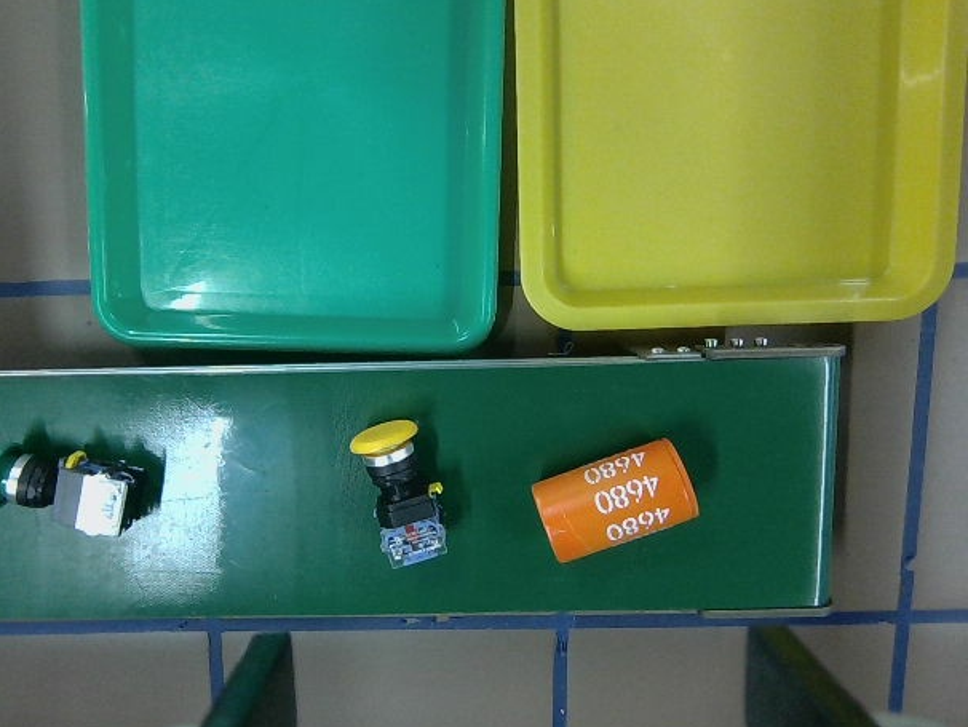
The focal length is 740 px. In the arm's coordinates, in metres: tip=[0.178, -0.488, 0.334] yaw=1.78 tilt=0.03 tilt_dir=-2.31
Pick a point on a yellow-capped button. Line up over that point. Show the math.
Yellow-capped button: pixel (384, 436)
Going straight down, the gripper lands at: (490, 436)
Gap right in the picture ≈ -0.060 m
Gap up in the picture ≈ 0.002 m
Picture right, in the arm's axes = (cos(yaw), sin(yaw)) = (cos(1.78), sin(1.78)) = (-0.208, 0.978)
Picture up, in the arm's axes = (-sin(yaw), cos(yaw)) = (-0.978, -0.208)
Move = gap right · picture right + gap up · picture up = -0.060 · (-0.208, 0.978) + 0.002 · (-0.978, -0.208) = (0.011, -0.059) m
New position = tip + move = (0.178, -0.488) + (0.011, -0.059) = (0.189, -0.547) m
Length of the move = √(0.011² + (-0.059)²) = 0.060 m
Lined up before moving (within 0.02 m)? 0.060 ≥ 0.02, so no
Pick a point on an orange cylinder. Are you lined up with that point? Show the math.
Orange cylinder: pixel (628, 496)
Going straight down, the gripper lands at: (490, 436)
Gap right in the picture ≈ 0.075 m
Gap up in the picture ≈ -0.031 m
Picture right, in the arm's axes = (cos(yaw), sin(yaw)) = (cos(1.78), sin(1.78)) = (-0.208, 0.978)
Picture up, in the arm's axes = (-sin(yaw), cos(yaw)) = (-0.978, -0.208)
Move = gap right · picture right + gap up · picture up = 0.075 · (-0.208, 0.978) + (-0.031) · (-0.978, -0.208) = (0.015, 0.080) m
New position = tip + move = (0.178, -0.488) + (0.015, 0.080) = (0.193, -0.408) m
Length of the move = √(0.015² + 0.080²) = 0.081 m
Lined up (within 0.02 m)? 0.081 ≥ 0.02, so no
